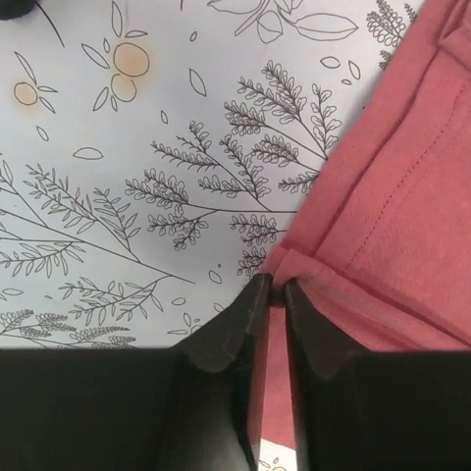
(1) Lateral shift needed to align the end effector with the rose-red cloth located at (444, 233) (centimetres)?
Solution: 6.6 to the right
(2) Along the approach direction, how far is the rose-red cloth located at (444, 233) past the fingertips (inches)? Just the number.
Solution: 0.6
